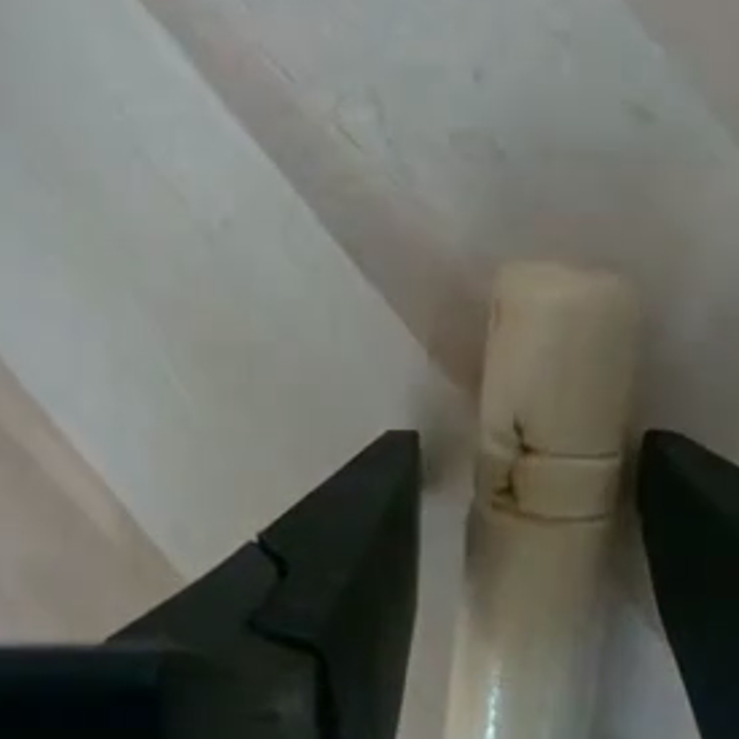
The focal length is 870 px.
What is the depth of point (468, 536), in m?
0.101
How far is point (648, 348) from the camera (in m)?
0.103
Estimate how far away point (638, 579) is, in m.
0.106
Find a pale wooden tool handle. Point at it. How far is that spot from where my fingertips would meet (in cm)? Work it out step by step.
Where the fingertips would meet: at (537, 468), depth: about 11.0 cm
Pale wooden tool handle: at (560, 350), depth: about 9.6 cm
Forward = object depth - fingertip depth = 9.6 - 11.0 = -1.4 cm
Right of the fingertips: about 0.1 cm
Down from the fingertips: about -1.5 cm
Distance = sqrt(forward^2 + right^2 + down^2) = sqrt((-1.4)^2 + 0.1^2 + (-1.5)^2) = 2.1 cm
